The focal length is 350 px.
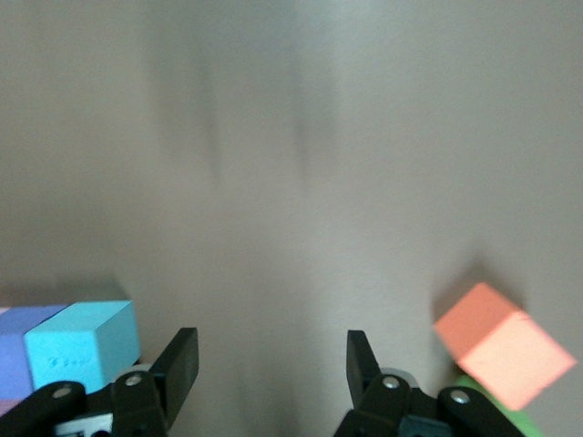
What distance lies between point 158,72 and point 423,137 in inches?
9.07

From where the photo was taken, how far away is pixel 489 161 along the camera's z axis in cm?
29.8

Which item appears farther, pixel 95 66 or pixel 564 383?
pixel 564 383

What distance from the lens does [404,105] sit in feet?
0.961

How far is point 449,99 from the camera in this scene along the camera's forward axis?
0.290m

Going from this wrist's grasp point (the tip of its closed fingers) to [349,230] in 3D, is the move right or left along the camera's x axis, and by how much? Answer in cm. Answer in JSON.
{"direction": "right", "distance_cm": 5.9}

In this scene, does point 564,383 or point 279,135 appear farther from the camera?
point 564,383

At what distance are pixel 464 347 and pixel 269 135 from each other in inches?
9.20

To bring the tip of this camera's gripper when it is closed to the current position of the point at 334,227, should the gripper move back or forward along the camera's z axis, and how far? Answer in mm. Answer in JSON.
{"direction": "forward", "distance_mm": 149}

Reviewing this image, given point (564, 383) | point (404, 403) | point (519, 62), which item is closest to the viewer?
point (404, 403)

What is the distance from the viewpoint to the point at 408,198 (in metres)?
0.306

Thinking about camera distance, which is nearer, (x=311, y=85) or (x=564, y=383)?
(x=311, y=85)

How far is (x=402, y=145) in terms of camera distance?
29.9 centimetres

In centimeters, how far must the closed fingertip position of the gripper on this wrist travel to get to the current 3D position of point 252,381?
20.5

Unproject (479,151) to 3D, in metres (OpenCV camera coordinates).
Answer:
(0.157, -0.060, 0.297)

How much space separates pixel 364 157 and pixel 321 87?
6.8 centimetres

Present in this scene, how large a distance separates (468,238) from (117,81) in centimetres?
33.5

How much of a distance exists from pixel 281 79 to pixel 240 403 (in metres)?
0.308

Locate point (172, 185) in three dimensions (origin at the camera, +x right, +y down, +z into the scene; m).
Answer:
(-0.109, -0.033, 0.315)

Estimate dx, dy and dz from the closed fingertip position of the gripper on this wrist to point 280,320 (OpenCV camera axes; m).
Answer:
(-0.003, 0.030, 0.168)

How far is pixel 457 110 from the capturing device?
0.292 metres

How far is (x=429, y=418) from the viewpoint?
10.3cm

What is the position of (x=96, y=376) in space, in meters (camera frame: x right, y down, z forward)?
(-0.163, 0.127, 0.287)

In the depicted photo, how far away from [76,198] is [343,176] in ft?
0.799

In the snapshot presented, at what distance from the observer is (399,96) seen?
0.292 metres

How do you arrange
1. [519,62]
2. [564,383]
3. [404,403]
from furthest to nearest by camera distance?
[564,383] > [519,62] > [404,403]

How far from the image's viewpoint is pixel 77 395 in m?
0.102
